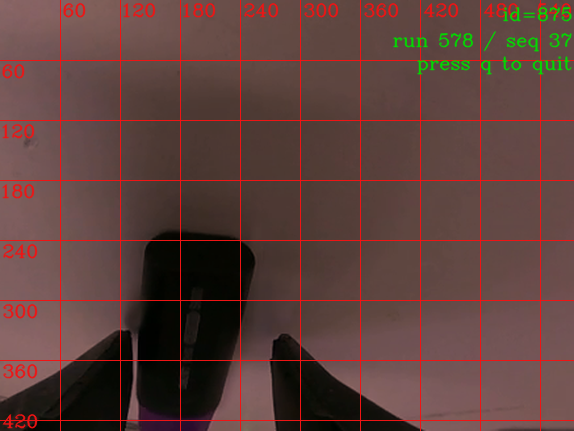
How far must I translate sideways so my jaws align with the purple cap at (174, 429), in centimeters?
Left 0.9 cm.
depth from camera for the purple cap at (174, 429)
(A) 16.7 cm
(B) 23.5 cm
(A) 16.7 cm
